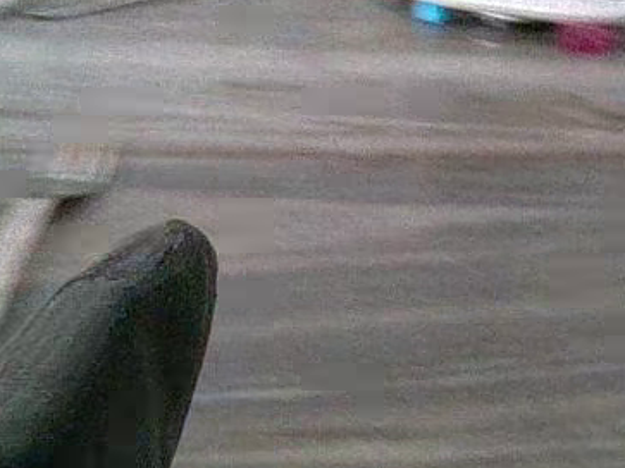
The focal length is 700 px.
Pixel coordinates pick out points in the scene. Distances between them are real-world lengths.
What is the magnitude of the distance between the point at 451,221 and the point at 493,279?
3.2 cm

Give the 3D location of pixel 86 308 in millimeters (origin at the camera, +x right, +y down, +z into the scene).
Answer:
(-23, 8, 73)

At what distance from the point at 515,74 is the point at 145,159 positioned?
0.666 feet

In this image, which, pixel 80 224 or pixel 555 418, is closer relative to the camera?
pixel 555 418

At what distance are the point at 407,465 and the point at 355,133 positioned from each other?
0.162 m

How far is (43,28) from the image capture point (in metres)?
0.369

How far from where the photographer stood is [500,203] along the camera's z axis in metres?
0.235

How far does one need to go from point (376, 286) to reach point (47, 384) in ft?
0.447

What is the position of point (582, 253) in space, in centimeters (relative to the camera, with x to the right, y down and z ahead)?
(8.6, 0.6, 21.1)

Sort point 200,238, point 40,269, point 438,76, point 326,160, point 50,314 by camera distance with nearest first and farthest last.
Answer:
1. point 50,314
2. point 200,238
3. point 40,269
4. point 326,160
5. point 438,76

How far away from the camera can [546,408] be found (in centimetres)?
15.7

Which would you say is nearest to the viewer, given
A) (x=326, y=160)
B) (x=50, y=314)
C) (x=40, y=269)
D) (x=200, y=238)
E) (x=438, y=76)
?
(x=50, y=314)

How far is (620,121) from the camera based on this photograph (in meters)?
0.307

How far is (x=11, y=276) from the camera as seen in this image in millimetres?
193

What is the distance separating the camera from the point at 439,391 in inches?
6.35

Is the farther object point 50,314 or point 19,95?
point 19,95

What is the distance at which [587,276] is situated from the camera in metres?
0.200

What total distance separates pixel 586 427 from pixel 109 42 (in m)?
0.299

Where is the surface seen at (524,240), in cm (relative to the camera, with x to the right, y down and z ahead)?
(6.8, 0.2, 21.6)

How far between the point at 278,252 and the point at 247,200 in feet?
0.104

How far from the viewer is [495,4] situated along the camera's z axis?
42.3 centimetres

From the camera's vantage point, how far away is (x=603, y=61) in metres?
0.375

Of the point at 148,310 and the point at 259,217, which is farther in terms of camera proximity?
the point at 259,217
